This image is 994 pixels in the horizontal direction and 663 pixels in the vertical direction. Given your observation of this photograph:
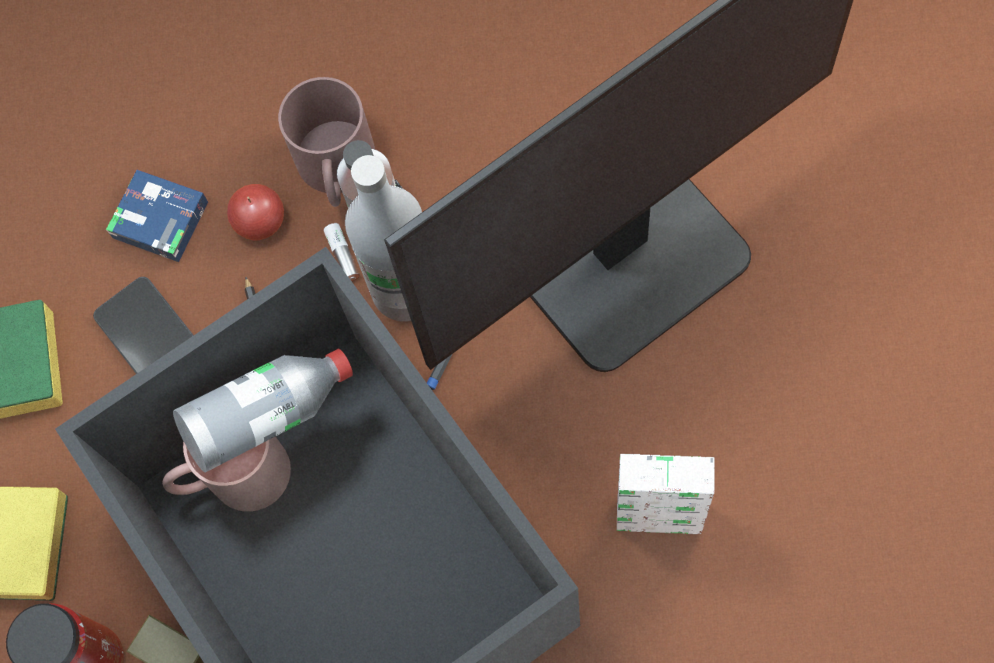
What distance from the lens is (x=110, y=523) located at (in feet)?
5.309

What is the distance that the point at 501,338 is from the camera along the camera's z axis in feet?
5.445

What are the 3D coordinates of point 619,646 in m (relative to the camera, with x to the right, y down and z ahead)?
(0.122, 0.313, 1.546)

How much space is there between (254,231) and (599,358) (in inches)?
15.59

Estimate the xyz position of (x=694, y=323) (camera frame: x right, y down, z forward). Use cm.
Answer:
(21.0, -0.9, 165.2)

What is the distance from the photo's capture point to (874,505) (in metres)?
1.577

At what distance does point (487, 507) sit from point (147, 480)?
1.234 ft

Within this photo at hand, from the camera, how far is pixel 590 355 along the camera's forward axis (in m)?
1.637

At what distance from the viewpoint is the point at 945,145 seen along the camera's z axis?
1703 mm

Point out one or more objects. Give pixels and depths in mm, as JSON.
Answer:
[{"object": "block", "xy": [162, 644], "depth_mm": 1516}, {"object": "monitor", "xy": [614, 190], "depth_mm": 1449}]

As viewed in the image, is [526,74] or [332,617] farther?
[526,74]

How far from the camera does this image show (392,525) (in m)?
1.597

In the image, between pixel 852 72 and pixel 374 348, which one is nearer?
pixel 374 348

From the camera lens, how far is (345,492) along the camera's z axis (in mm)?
1611

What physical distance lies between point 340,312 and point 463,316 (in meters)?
0.183

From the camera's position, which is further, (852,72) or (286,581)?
(852,72)

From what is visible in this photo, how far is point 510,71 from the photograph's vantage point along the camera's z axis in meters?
1.764

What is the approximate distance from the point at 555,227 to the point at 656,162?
0.122 meters
